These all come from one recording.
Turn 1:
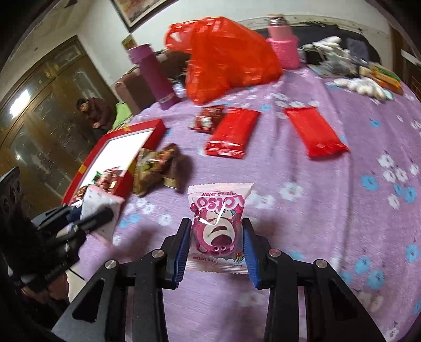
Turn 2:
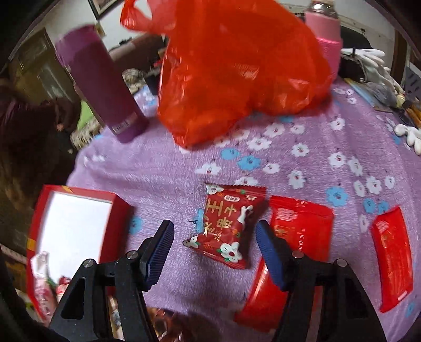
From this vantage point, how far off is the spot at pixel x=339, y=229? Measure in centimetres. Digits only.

10.6

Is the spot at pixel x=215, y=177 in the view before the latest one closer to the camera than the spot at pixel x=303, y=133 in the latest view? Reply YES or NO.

NO

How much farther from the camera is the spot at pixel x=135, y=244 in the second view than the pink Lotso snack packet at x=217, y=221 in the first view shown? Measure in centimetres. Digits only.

3.8

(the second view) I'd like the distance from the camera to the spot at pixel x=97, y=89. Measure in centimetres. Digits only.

15.3

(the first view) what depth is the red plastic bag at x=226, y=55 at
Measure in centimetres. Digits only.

29.0

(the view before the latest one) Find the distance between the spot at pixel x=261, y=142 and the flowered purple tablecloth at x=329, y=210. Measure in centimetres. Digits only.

13.1

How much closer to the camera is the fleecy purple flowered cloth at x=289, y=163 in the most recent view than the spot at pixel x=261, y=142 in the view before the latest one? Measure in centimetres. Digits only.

6.7

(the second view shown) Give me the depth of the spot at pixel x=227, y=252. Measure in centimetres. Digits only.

10.8

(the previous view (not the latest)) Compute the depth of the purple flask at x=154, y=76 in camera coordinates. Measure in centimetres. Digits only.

34.9

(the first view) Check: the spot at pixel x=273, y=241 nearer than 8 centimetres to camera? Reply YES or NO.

NO

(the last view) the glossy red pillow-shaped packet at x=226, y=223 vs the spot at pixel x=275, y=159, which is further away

spot at pixel x=275, y=159

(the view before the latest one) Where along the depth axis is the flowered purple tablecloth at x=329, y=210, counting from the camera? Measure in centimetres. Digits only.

13.2

